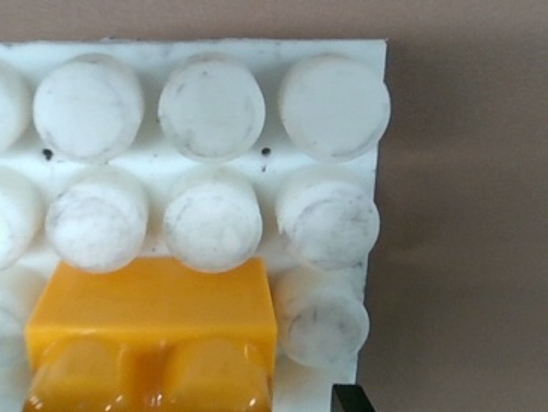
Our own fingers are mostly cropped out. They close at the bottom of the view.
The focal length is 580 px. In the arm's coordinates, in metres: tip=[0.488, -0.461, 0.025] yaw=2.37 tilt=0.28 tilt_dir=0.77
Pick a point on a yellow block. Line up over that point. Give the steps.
Yellow block: at (152, 369)
Going straight down, the gripper lands at: (168, 321)
Error right in the picture: about 0.000 m
Error up in the picture: about 0.023 m (as if seen from straight overhead; perspective puts the point's pixel below the landing spot)
Picture right, in the arm's axes = (cos(yaw), sin(yaw)) = (cos(2.37), sin(2.37)) = (-0.717, 0.697)
Picture up, in the arm's axes = (-sin(yaw), cos(yaw)) = (-0.697, -0.717)
Move = error right * picture right + error up * picture up = 0.000 * (-0.717, 0.697) + 0.023 * (-0.697, -0.717) = (-0.016, -0.016) m
New position = tip + move = (0.488, -0.461) + (-0.016, -0.016) = (0.472, -0.477) m
Length of the move = sqrt((-0.016)^2 + (-0.016)^2) = 0.023 m
Lined up before the move (within 0.02 m)? 0.023 >= 0.02, so no
